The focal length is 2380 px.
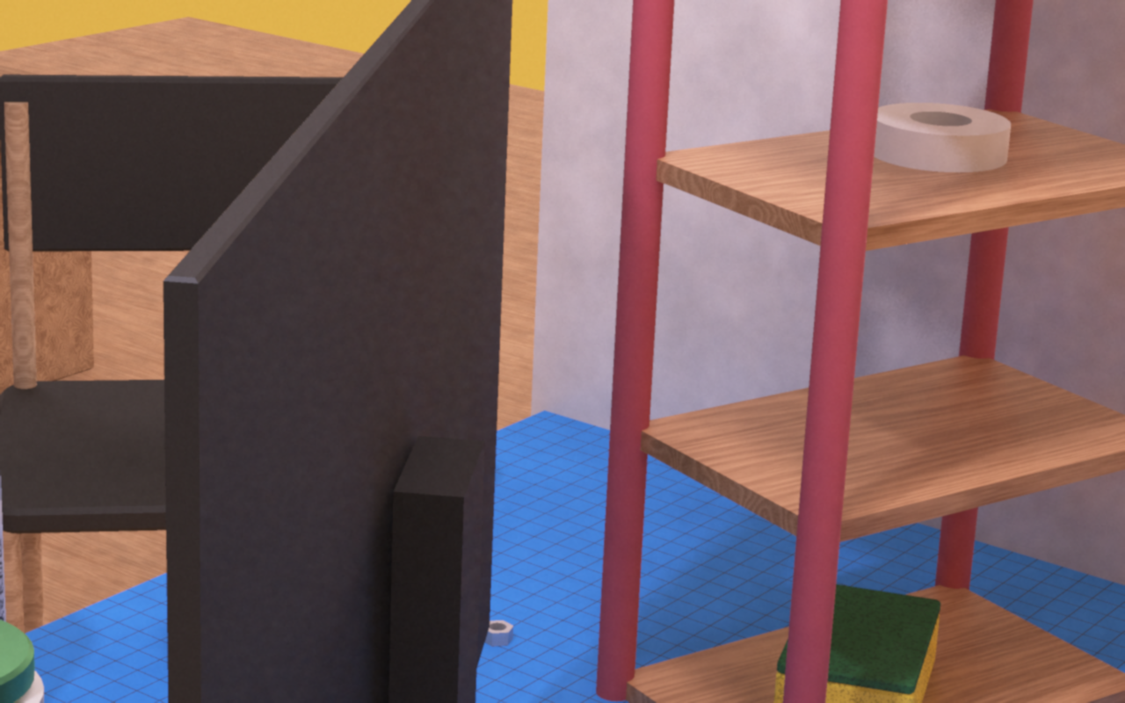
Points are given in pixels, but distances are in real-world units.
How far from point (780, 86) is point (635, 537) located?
392 millimetres

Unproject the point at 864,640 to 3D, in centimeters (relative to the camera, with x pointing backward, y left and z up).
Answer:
(-127.0, -16.1, -15.4)

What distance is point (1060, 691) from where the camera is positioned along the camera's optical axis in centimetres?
130.5

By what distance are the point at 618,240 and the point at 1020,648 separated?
0.44 m

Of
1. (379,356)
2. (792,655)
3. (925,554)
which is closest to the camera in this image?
(379,356)

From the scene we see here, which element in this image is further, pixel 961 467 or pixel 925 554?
pixel 925 554

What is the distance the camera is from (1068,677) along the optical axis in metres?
1.32

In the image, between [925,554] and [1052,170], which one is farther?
[925,554]

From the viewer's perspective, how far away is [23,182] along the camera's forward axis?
286.8 cm

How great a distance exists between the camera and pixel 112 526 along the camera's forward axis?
2.62 m

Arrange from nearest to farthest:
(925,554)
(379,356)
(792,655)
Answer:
(379,356), (792,655), (925,554)

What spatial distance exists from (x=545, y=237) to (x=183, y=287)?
3.776 feet

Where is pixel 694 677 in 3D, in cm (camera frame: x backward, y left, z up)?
(-130.1, -7.2, -17.8)

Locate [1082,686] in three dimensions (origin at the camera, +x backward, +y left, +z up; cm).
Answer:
(-131.1, -28.6, -18.5)

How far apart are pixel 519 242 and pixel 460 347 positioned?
14.010ft

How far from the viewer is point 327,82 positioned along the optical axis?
2.90m

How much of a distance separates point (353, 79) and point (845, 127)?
38.7 cm

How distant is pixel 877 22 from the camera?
1046mm

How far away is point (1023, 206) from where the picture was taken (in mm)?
1149

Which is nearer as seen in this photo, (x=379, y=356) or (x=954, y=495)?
(x=379, y=356)

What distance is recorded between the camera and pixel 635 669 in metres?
1.31

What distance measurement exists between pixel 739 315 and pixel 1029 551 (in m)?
0.25

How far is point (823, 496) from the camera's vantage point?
1118 mm
